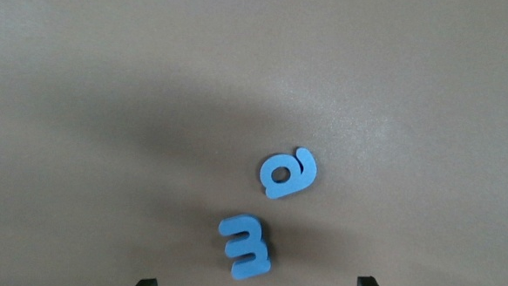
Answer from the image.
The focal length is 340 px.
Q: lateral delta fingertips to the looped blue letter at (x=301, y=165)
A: Right by 2.3 cm.
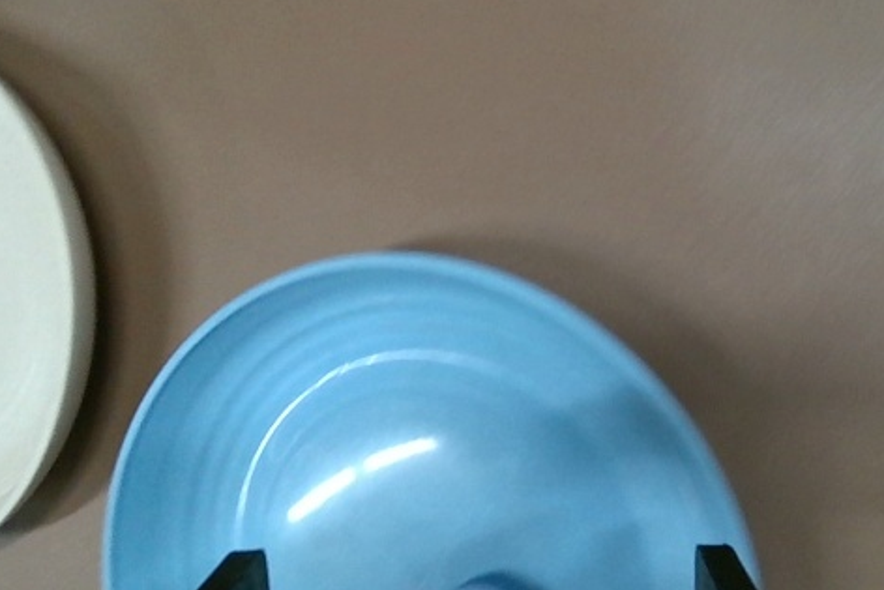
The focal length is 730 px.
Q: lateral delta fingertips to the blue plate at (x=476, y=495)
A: Left by 0.5 cm.
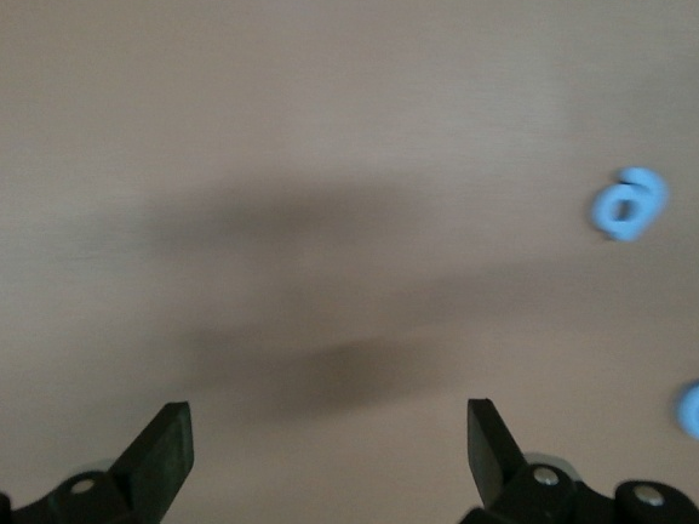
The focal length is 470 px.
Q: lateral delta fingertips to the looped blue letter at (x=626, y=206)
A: Right by 14.3 cm.
